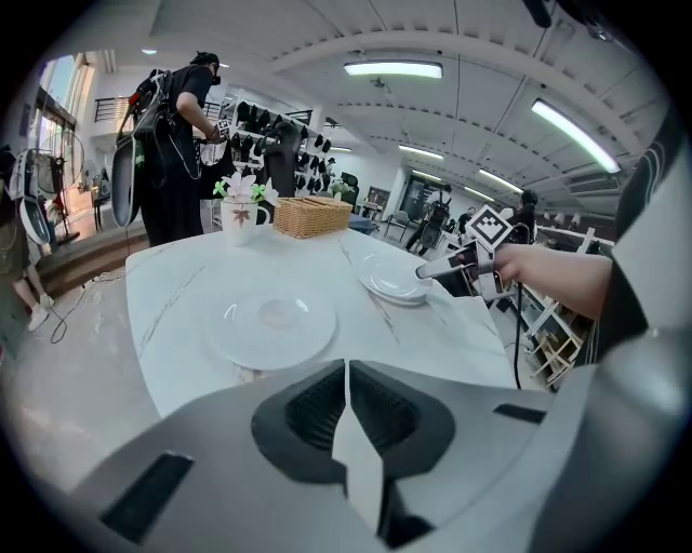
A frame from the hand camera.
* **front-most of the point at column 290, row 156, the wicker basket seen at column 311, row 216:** wicker basket seen at column 311, row 216
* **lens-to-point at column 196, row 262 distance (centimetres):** 23.1
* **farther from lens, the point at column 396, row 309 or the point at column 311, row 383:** point at column 396, row 309
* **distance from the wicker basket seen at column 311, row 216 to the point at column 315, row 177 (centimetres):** 345.9
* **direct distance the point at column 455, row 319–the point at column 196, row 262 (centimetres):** 50.8
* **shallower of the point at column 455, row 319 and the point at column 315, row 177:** point at column 455, row 319
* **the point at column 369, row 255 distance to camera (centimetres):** 46.2
